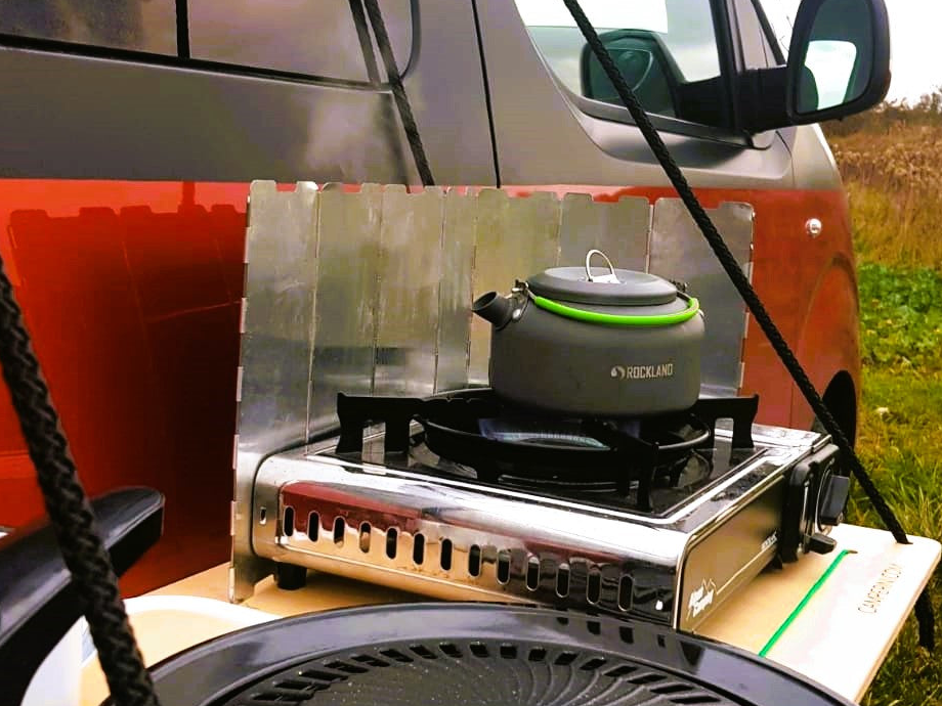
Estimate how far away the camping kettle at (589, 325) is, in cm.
115.2
